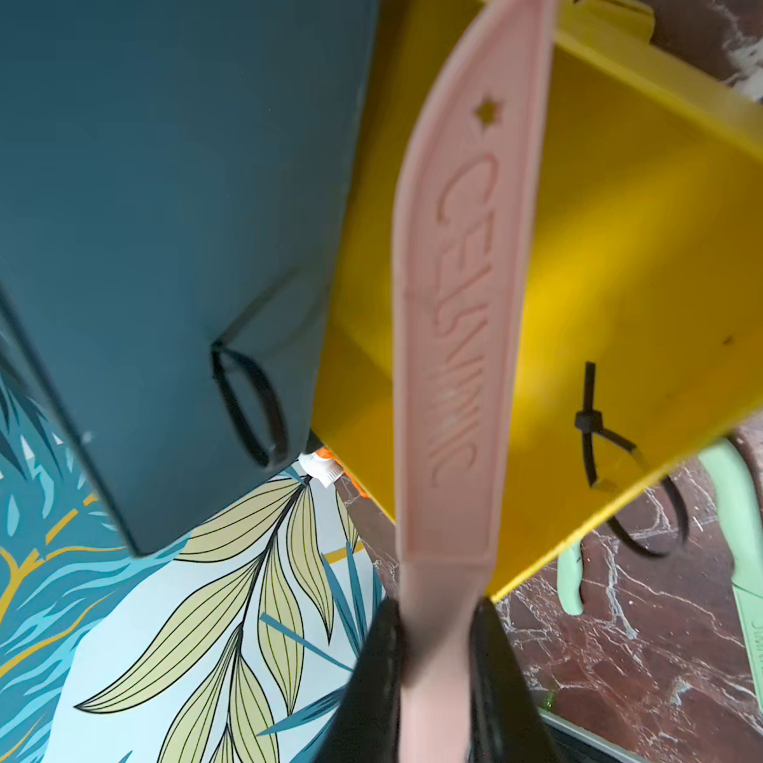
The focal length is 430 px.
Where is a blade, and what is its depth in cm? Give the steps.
Location: (454, 329)
Opposite edges: (393, 372), (514, 385)
Span in pixels = sqrt((514 - 393)**2 + (385 - 372)**2) = 122 px
Physical span ~ 1.9 cm
Distance from the camera = focal length * physical span / span in pixels = 430 * 1.9 / 122 = 6.7 cm
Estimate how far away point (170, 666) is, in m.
0.529
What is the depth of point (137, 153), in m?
0.076
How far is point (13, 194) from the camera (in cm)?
6.7
